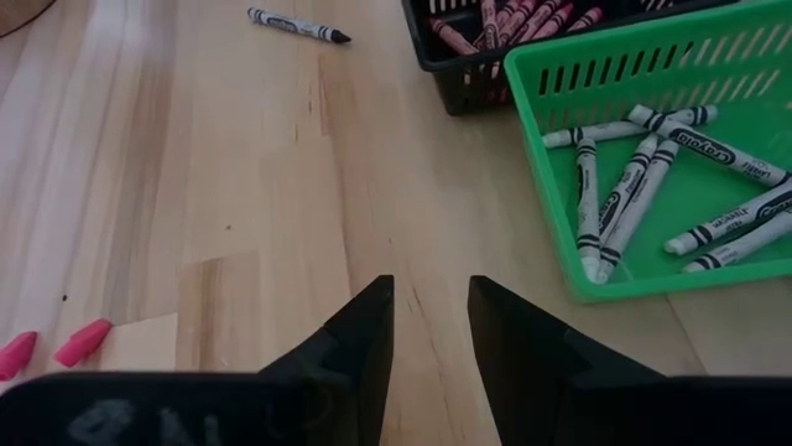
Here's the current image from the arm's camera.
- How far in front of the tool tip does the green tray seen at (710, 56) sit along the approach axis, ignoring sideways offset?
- Roughly 10.0 centimeters
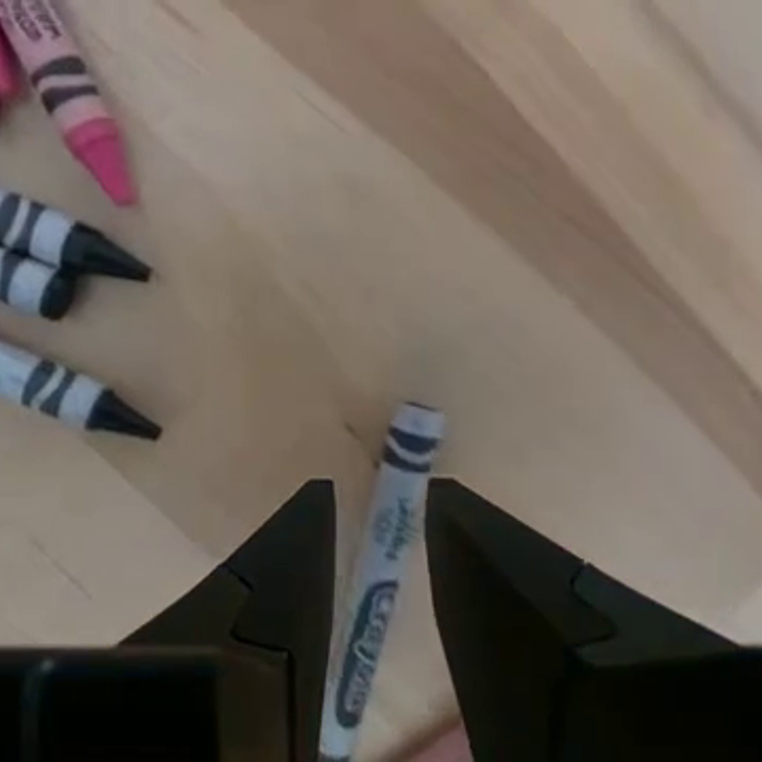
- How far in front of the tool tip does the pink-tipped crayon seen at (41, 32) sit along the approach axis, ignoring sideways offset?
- Roughly 2.2 centimeters
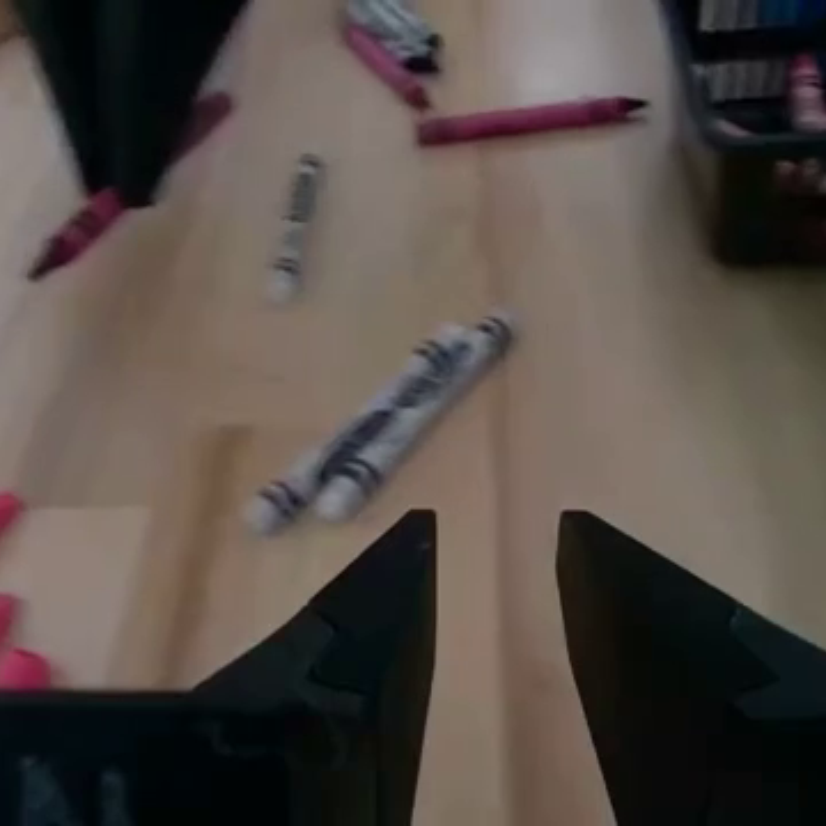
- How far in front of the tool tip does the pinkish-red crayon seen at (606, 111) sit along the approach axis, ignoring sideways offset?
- Roughly 21.4 centimeters
